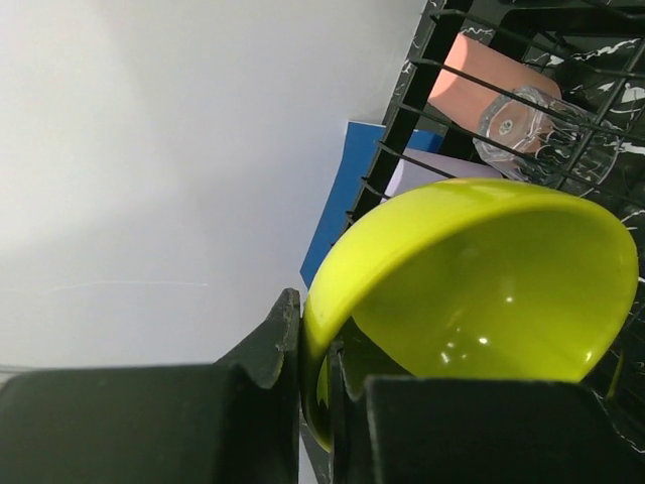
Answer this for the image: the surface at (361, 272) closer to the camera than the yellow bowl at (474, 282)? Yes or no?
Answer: Yes.
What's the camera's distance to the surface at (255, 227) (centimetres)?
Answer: 74.6 cm.
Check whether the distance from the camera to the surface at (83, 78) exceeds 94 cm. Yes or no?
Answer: No.
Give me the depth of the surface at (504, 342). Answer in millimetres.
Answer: 165 mm.
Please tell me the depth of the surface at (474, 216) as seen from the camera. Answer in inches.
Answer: 3.6 in.
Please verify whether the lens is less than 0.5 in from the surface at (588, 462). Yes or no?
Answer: No.
